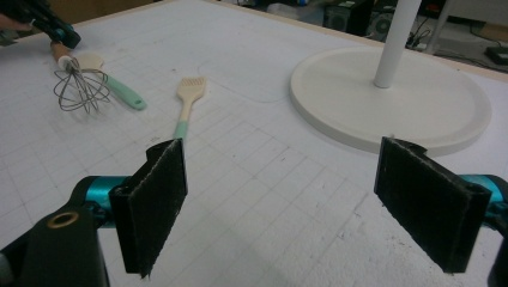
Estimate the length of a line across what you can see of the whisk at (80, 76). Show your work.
Physical size ≈ 6.4 cm
Edge pixels: (59, 78), (106, 75)
Size in the image = √((106 - 59)² + (78 - 75)²) = 47 px
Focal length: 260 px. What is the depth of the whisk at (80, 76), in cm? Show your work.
Distance from the camera = focal length · physical size / size in the image = 260 · 6.4 / 47 = 35.4 cm
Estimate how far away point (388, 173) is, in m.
0.094
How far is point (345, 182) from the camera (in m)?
0.211
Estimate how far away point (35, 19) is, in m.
0.380
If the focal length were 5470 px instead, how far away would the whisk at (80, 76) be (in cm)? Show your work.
Distance from the camera = focal length · physical size / size in the image = 5470 · 6.4 / 47 = 744.9 cm
